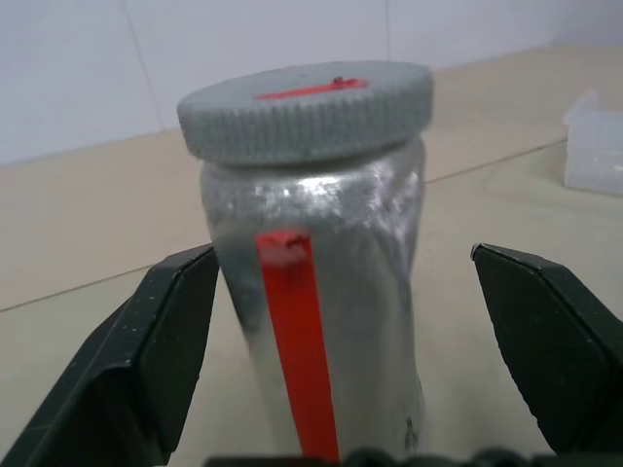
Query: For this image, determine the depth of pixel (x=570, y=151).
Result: about 24.4 cm
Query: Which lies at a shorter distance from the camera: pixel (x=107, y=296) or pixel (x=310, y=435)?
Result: pixel (x=310, y=435)
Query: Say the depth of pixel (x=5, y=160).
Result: about 53.4 cm
